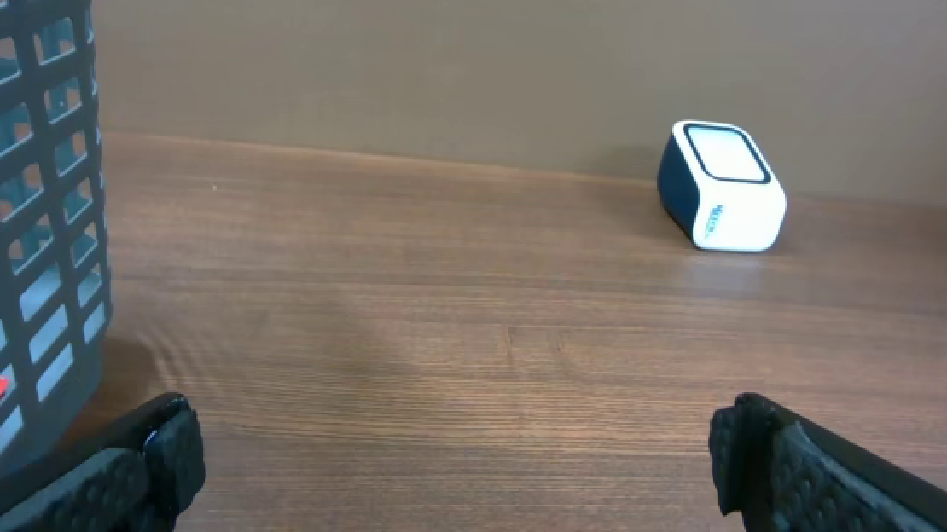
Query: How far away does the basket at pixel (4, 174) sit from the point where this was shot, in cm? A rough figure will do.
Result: 19cm.
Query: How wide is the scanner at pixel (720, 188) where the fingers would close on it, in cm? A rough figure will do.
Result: 12cm.
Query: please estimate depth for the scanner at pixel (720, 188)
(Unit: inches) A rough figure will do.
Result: 20in.
